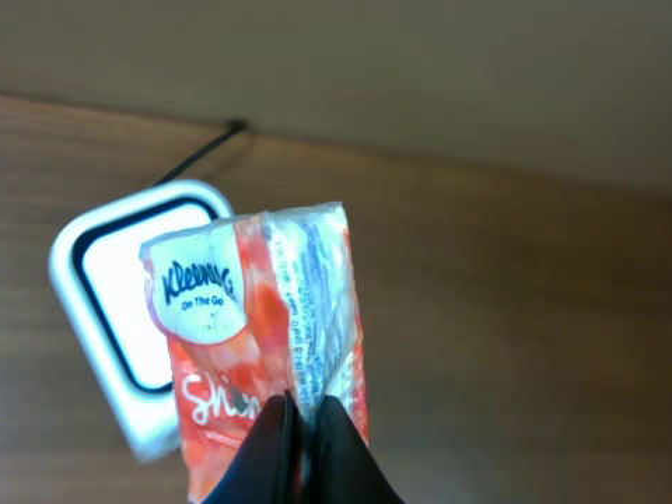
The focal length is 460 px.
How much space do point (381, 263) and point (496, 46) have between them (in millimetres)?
169

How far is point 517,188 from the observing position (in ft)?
1.467

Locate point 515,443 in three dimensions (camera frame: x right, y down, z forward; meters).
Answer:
(0.130, 0.139, 0.338)

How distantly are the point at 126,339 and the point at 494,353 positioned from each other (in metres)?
0.275

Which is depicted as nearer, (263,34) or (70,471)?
(70,471)

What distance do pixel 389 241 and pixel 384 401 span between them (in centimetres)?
12.4

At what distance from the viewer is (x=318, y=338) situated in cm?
9.4

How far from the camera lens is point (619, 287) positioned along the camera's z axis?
44.4 cm

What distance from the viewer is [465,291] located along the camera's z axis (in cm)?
37.6

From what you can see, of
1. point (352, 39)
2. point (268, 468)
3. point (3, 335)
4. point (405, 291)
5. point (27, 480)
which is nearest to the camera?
point (268, 468)

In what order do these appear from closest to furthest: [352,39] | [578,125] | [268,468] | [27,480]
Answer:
[268,468]
[27,480]
[352,39]
[578,125]

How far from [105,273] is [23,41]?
17.8cm

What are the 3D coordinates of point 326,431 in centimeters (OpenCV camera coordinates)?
(-0.2, 3.0, 7.5)

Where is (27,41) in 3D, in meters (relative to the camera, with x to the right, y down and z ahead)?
(-0.191, -0.131, 0.266)

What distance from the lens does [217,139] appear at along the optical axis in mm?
348

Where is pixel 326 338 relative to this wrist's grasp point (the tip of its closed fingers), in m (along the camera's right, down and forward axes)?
(0.005, -0.016, 0.002)

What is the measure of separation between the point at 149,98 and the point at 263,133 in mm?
91

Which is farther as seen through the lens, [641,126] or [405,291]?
[641,126]

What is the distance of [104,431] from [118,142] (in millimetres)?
196

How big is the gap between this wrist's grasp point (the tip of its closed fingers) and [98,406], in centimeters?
20.9

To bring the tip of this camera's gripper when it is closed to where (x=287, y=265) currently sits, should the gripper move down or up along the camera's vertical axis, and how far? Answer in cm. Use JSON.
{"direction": "up", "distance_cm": 3.2}

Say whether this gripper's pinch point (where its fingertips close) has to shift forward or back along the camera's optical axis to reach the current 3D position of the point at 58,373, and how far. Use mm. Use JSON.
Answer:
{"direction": "forward", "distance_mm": 154}

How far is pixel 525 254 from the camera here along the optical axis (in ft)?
1.370

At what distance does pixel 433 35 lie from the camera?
291 millimetres

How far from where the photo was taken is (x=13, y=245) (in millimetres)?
266

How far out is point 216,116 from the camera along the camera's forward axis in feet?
1.133
